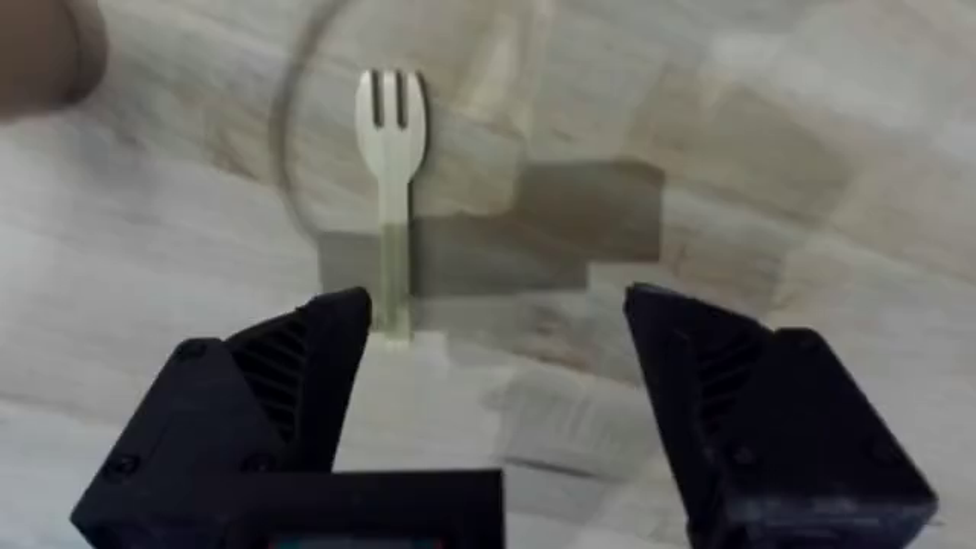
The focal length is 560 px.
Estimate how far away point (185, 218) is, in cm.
22.0
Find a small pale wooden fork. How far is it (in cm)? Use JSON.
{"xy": [391, 168], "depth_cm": 21.3}
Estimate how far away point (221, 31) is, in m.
0.193
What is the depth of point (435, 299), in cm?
23.8
